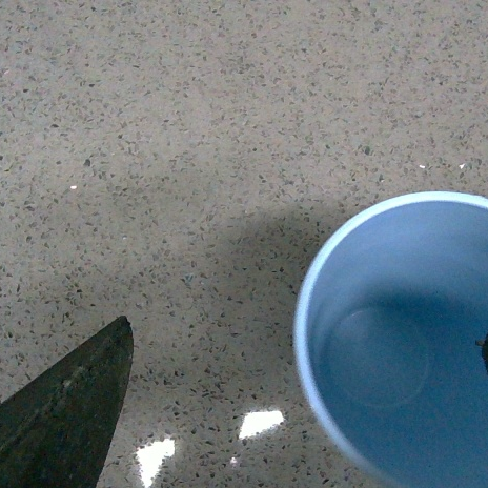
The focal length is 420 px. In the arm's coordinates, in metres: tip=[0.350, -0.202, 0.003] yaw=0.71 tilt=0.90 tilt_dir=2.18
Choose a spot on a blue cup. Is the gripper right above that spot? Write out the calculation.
Blue cup: at (408, 410)
Going straight down, the gripper lands at: (303, 347)
Offset right in the image ≈ 0.066 m
Offset up in the image ≈ -0.012 m
Image right, in the arm's axes = (cos(yaw), sin(yaw)) = (cos(0.71), sin(0.71)) = (0.758, 0.652)
Image up, in the arm's axes = (-sin(yaw), cos(yaw)) = (-0.652, 0.758)
Move = offset right · image right + offset up · image up = 0.066 · (0.758, 0.652) + (-0.012) · (-0.652, 0.758) = (0.058, 0.034) m
Goal = tip + move = (0.350, -0.202) + (0.058, 0.034) = (0.408, -0.168) m
Distance to move = √(0.058² + 0.034²) = 0.067 m
Lined up (within 0.02 m)? 0.067 ≥ 0.02, so no
